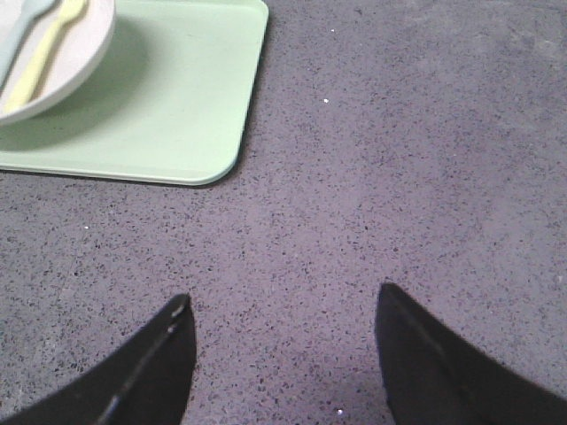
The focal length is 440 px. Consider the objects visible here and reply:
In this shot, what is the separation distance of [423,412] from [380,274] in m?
0.235

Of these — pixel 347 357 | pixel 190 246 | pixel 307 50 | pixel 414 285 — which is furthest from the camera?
pixel 307 50

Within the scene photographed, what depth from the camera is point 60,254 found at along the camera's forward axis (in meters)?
0.325

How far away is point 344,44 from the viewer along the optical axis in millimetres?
463

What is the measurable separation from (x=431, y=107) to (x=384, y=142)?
0.214 feet

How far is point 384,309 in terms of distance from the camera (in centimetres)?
10.5

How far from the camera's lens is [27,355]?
28.4cm

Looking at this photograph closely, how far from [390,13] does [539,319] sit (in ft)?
1.166

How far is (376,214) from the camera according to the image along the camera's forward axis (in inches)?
13.44

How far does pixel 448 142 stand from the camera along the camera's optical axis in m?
0.383

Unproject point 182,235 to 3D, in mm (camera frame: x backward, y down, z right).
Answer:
(-333, 26, -76)

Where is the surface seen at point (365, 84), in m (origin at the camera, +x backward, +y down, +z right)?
(-0.427, -0.115, 0.082)

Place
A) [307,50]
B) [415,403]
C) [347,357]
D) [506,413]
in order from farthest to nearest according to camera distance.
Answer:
[307,50] > [347,357] > [415,403] > [506,413]

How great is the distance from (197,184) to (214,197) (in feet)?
0.057

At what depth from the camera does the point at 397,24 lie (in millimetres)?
482

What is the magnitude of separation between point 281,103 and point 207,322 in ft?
0.715

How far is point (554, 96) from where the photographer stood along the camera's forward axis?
41.3 centimetres

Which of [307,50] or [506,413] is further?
[307,50]

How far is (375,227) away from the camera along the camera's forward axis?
0.334 metres

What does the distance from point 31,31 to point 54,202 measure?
0.700ft

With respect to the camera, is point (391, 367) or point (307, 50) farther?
point (307, 50)

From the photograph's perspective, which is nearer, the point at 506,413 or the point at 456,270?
the point at 506,413

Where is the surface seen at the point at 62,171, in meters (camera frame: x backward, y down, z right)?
(-0.362, -0.025, -0.180)
